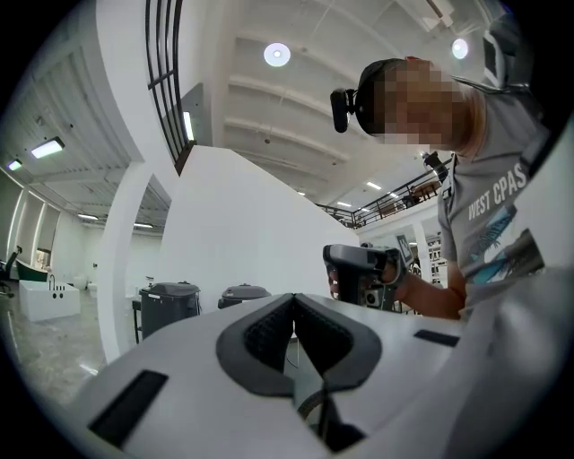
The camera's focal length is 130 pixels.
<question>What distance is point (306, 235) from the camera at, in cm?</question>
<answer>Its depth is about 259.7 centimeters.</answer>
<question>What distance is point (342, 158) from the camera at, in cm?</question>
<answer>Its depth is about 545.0 centimeters.</answer>
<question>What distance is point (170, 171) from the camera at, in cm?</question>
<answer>Its depth is about 161.0 centimeters.</answer>
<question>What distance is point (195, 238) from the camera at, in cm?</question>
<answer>Its depth is about 181.1 centimeters.</answer>
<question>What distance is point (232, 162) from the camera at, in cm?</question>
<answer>Its depth is about 241.5 centimeters.</answer>
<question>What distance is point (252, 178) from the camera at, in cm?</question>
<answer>Its depth is about 247.8 centimeters.</answer>
